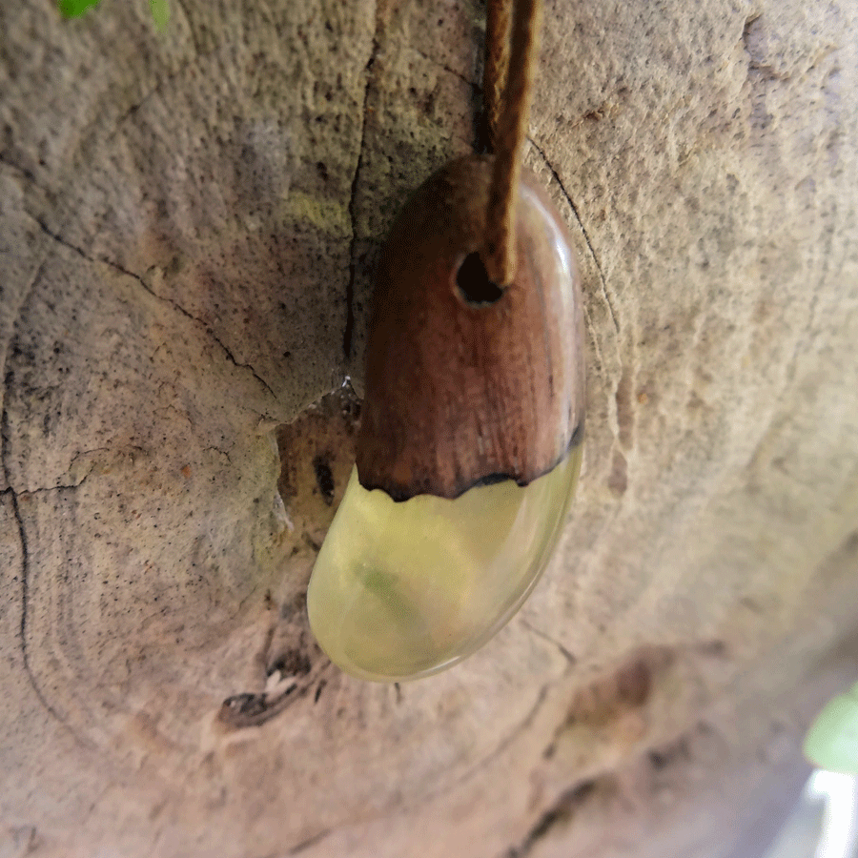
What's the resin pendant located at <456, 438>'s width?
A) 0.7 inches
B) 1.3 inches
A
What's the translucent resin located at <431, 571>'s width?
0.8 inches
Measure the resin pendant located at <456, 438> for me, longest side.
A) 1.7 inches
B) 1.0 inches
A
